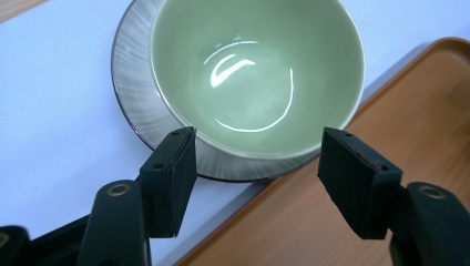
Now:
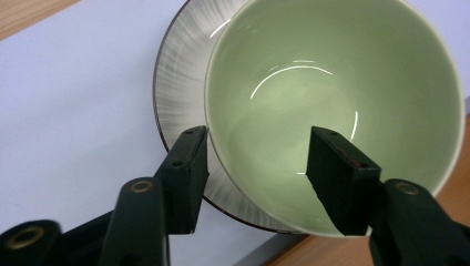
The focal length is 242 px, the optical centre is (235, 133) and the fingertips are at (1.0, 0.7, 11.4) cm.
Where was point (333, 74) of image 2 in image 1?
[270, 47]
